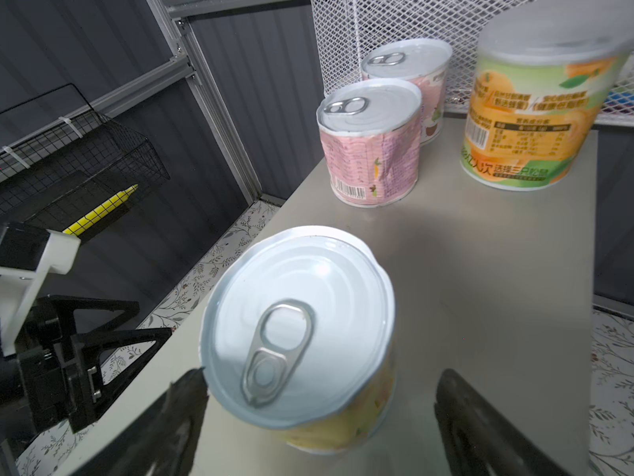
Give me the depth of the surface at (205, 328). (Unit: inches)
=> ~4.2 in
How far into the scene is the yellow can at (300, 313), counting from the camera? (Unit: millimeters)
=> ~101 mm
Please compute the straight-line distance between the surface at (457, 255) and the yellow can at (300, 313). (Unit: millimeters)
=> ~118 mm
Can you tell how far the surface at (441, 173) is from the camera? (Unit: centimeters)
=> ~21.7 cm
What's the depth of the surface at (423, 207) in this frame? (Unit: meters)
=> ~0.200 m
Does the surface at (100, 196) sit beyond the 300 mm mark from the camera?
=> yep
